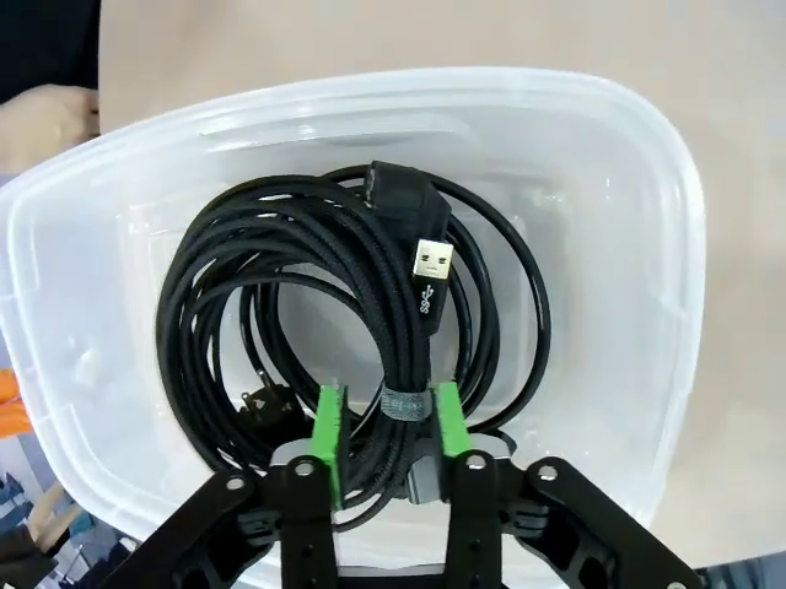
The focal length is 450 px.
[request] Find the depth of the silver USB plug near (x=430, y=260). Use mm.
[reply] Its depth is about 175 mm.
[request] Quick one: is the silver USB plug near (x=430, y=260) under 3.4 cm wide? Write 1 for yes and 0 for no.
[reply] 1
